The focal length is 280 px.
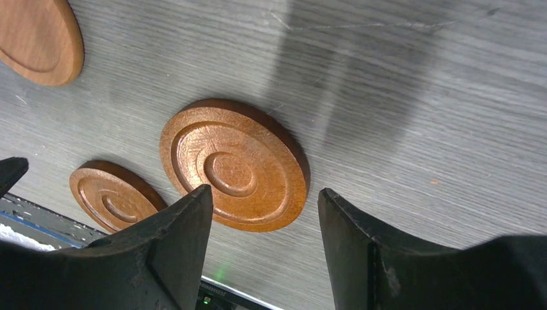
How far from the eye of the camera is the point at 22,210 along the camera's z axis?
0.38 meters

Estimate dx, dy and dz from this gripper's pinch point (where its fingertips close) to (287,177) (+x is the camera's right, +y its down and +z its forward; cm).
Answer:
(1.4, -0.6, 2.9)

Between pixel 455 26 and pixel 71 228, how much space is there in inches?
17.77

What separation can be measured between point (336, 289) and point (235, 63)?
4.79 inches

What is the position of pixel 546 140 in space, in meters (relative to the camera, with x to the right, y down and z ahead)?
(0.129, -0.008, 0.129)

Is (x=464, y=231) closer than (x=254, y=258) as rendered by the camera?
Yes

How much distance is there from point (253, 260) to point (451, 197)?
7.23 inches

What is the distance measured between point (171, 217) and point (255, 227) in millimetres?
127

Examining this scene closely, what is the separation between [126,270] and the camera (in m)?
0.06

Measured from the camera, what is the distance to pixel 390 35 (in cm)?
12.3

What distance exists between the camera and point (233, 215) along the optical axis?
0.22 m

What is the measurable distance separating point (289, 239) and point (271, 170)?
0.09m

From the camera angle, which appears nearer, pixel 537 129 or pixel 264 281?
pixel 537 129

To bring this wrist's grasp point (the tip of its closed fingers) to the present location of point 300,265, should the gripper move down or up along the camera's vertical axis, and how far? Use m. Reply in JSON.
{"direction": "down", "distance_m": 0.080}

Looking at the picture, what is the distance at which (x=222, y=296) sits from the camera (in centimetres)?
33.1

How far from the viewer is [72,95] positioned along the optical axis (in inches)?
8.28

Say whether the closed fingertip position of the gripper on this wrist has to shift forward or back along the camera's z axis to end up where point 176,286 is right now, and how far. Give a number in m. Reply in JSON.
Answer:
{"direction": "back", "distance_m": 0.058}

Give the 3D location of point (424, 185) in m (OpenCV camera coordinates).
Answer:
(0.091, 0.016, 0.164)

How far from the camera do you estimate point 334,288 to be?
115mm

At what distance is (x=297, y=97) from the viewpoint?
0.507 ft

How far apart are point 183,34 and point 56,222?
35.7 cm

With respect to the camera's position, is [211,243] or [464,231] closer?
[464,231]

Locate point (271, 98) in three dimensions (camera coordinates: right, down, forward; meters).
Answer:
(0.001, -0.034, 0.160)

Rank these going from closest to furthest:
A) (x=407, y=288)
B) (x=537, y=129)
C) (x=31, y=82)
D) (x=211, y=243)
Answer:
(x=407, y=288) → (x=537, y=129) → (x=31, y=82) → (x=211, y=243)

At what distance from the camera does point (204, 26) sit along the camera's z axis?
0.15m

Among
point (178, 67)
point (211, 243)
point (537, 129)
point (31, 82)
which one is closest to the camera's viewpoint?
point (537, 129)

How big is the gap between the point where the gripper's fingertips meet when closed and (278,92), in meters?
0.06
